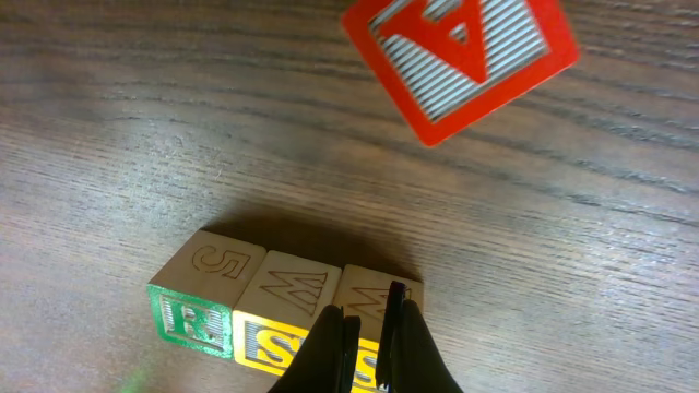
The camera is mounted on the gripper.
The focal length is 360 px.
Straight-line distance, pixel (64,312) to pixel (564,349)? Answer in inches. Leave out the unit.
9.9
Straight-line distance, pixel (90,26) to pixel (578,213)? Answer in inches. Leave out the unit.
6.3
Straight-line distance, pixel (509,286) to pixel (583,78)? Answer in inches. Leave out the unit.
2.8
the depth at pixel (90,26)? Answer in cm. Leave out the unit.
11.0
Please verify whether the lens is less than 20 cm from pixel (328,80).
Yes
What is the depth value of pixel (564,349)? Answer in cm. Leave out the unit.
13.5
